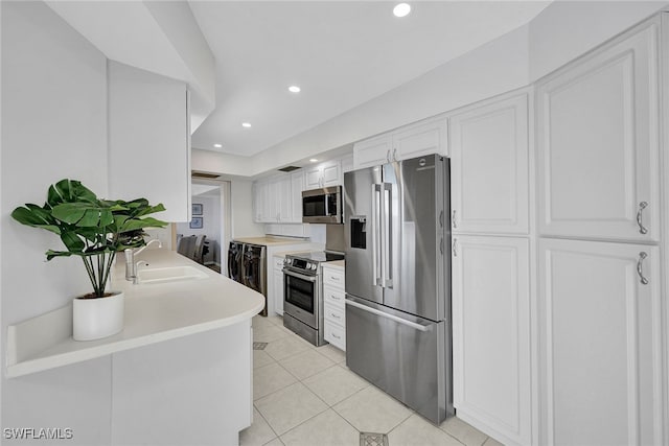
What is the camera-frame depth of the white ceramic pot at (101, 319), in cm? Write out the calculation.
Edge pixels: (72, 316), (123, 316)
True span across the line of sight ≈ 16.9 cm
Span in pixels = 123 - 72 = 51 px
Focal length ≈ 270 px
Distance from the camera = focal length · true span / span in pixels = 270 · 16.9 / 51 = 89.5 cm
